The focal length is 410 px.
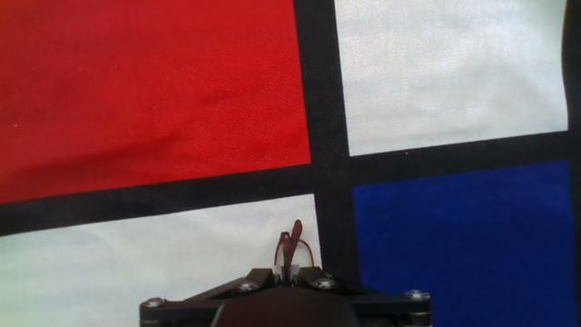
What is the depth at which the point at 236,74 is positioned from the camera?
0.266 m

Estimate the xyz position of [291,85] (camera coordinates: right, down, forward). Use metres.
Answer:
(-0.001, -0.049, 0.270)

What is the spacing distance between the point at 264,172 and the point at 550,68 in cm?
21.3

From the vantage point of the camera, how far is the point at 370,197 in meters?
0.281

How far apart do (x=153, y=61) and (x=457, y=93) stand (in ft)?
0.665

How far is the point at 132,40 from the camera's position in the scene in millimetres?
258

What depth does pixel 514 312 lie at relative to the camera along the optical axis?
299mm

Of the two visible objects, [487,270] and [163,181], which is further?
[487,270]

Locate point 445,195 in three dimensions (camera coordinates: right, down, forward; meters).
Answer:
(0.106, 0.025, 0.287)

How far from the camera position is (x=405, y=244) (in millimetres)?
286

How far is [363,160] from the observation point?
0.916ft

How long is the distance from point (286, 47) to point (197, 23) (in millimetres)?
58

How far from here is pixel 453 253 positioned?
0.291 metres

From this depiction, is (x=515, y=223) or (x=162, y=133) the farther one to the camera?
(x=515, y=223)

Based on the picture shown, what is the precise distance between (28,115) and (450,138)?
0.274 meters

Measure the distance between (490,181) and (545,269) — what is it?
0.258ft

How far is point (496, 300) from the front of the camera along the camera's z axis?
296mm

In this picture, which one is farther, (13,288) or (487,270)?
(487,270)

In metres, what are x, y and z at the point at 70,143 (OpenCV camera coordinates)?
(-0.139, -0.010, 0.258)

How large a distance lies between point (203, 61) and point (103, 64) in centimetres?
6.2

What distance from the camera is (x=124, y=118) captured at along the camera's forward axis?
10.24 inches
